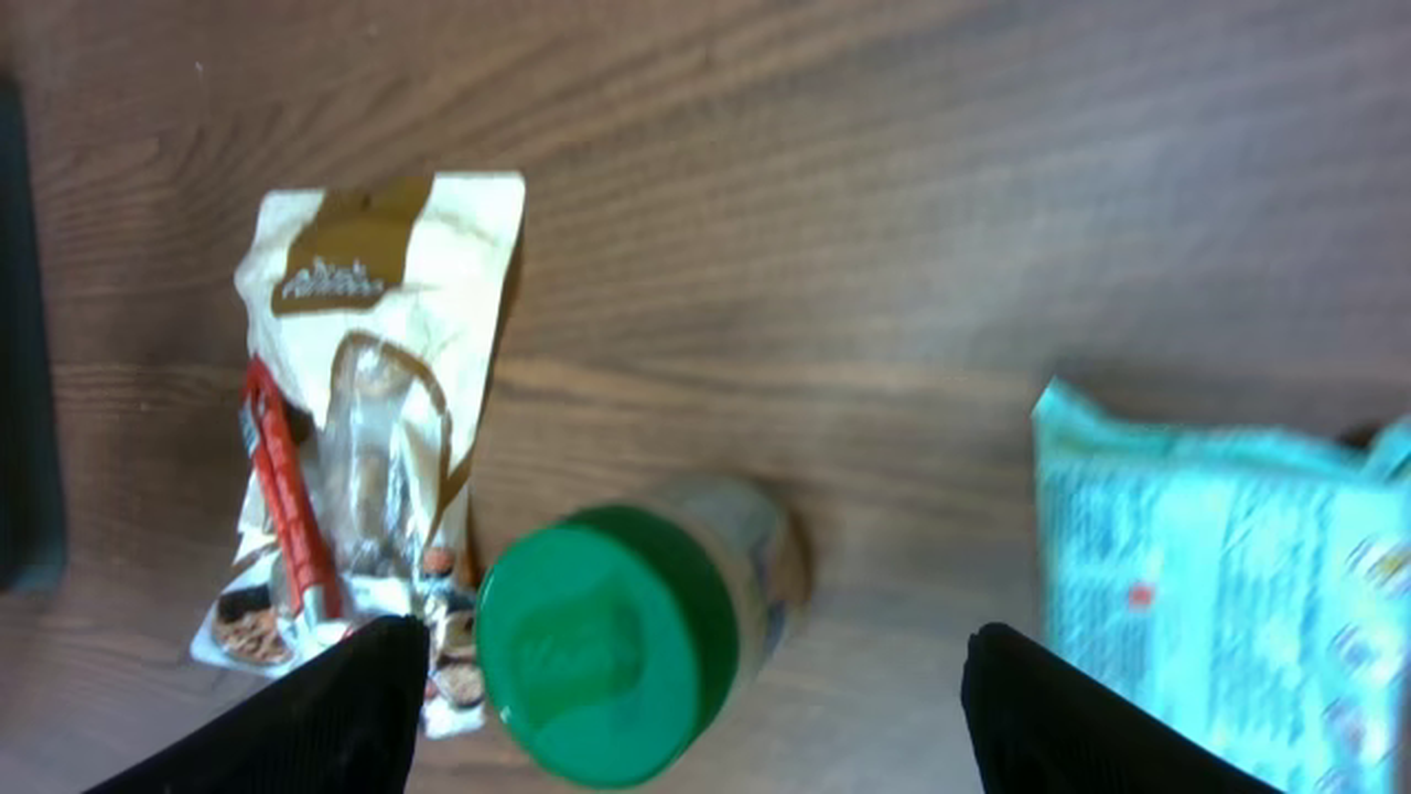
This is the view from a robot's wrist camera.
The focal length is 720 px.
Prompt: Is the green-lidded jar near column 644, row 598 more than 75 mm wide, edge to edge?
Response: no

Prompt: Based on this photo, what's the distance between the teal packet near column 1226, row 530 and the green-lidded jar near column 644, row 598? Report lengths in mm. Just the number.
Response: 134

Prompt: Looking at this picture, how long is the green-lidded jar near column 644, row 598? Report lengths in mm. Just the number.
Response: 99

